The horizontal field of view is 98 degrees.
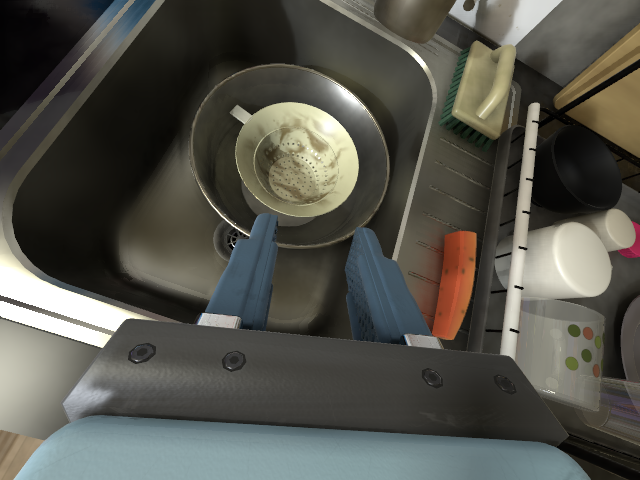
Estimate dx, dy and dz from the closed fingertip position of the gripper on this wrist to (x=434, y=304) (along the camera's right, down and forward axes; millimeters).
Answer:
(130, 69, 154)

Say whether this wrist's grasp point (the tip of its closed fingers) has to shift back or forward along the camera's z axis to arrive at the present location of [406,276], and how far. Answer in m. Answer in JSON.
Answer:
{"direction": "forward", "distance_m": 0.153}

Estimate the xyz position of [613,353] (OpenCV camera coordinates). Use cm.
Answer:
(37.4, 14.4, 35.6)

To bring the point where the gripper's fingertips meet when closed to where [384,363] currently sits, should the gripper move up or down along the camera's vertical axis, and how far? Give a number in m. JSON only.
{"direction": "down", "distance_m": 0.026}

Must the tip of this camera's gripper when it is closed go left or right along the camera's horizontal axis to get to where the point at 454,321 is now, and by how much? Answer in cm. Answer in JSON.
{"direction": "right", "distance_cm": 14.0}

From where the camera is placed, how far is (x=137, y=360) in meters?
0.054

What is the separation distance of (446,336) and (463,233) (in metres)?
0.113

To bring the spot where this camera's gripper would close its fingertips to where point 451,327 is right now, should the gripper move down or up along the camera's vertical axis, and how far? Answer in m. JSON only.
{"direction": "down", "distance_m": 0.087}

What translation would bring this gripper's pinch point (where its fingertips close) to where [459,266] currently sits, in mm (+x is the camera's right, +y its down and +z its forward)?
(153, 27, 147)

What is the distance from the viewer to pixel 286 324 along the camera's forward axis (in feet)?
1.391

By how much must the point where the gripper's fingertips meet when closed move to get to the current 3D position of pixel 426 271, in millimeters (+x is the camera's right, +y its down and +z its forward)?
(123, 34, 161)

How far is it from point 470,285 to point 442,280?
0.028m

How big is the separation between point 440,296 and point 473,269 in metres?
0.045

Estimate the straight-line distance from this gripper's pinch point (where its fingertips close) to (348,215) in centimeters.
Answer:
30.3

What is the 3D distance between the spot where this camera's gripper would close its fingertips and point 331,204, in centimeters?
26.6

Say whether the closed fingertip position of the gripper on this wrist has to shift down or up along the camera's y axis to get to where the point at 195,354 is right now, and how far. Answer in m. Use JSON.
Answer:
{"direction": "down", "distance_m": 0.022}

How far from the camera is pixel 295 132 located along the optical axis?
0.459m

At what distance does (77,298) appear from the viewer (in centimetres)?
22.2

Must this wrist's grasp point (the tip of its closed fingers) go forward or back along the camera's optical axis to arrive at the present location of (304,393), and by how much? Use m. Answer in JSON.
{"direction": "back", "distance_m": 0.099}

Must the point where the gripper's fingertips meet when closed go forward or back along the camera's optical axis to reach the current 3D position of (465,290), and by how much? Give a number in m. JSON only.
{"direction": "forward", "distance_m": 0.140}
